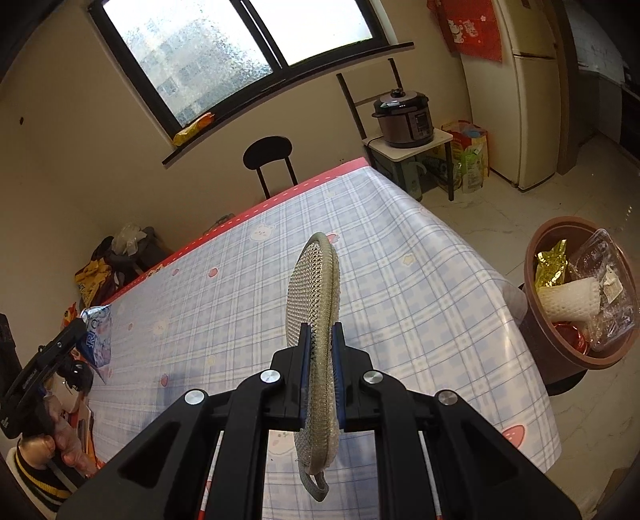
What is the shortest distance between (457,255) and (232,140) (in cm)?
124.7

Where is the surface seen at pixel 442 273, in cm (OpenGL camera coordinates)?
(14.1, -0.8, -25.6)

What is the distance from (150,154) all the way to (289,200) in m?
1.089

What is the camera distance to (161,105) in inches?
36.45

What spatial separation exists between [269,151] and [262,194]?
46.3 centimetres

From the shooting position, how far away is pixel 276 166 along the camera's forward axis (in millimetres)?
1288

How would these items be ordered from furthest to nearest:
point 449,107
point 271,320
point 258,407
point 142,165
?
point 449,107 > point 142,165 > point 271,320 > point 258,407

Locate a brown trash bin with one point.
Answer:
[560,352]

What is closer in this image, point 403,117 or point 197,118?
point 403,117

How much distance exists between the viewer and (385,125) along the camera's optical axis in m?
1.002

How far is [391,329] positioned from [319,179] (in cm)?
40.3

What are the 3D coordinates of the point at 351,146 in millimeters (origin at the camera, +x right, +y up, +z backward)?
(199, 714, -1333)

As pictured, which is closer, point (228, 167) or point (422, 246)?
point (422, 246)

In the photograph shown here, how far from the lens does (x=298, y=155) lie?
128.9cm

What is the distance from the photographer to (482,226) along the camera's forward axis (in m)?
1.104

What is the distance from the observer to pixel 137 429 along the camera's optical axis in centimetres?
30.8

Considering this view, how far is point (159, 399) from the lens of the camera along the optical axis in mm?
337

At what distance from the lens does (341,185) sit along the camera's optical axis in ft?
1.618
